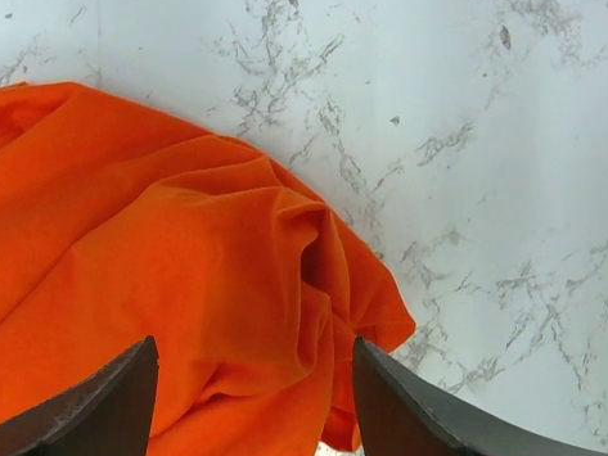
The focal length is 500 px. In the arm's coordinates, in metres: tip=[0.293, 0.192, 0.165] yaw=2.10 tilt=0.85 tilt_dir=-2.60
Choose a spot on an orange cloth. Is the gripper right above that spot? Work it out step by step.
Orange cloth: at (40, 229)
Spot straight below the gripper: (257, 324)
Gap right in the picture: about -0.113 m
Gap up in the picture: about 0.047 m
Picture right, in the arm's axes = (cos(yaw), sin(yaw)) = (cos(2.10), sin(2.10)) = (-0.505, 0.863)
Picture up, in the arm's axes = (-sin(yaw), cos(yaw)) = (-0.863, -0.505)
Move = gap right * picture right + gap up * picture up = -0.113 * (-0.505, 0.863) + 0.047 * (-0.863, -0.505) = (0.017, -0.121) m
Target = tip + move = (0.293, 0.192) + (0.017, -0.121) = (0.310, 0.071) m
Distance to move = sqrt(0.017^2 + (-0.121)^2) = 0.122 m
Lined up (within 0.02 m)? 0.122 >= 0.02, so no
